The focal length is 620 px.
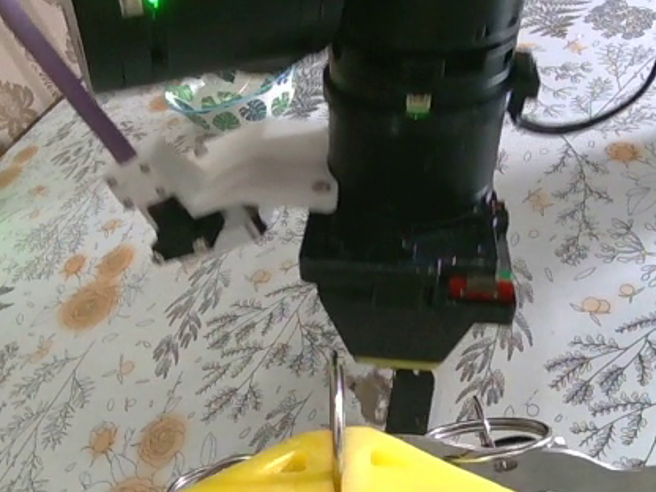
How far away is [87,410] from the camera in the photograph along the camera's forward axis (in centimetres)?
36.4

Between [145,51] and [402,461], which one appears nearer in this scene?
[402,461]

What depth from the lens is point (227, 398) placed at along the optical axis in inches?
13.42

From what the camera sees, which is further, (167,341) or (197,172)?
(167,341)

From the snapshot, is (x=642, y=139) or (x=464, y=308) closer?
(x=464, y=308)

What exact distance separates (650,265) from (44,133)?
610mm

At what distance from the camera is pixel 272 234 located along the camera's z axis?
43.3cm

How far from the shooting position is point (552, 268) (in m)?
0.341

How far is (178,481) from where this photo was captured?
1.005 feet

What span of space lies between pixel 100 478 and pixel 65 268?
0.199m

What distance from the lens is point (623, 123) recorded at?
16.21 inches

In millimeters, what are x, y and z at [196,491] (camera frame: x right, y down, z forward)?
(-16, 29, 74)

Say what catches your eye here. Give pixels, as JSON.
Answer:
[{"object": "keyring", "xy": [336, 407]}]

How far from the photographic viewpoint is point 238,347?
0.366 meters

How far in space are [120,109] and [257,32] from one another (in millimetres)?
569

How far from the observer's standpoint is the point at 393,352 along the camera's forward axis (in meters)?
0.236

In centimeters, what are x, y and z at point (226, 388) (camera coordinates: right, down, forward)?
(-5.7, 8.0, 34.6)

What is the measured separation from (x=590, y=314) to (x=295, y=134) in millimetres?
189
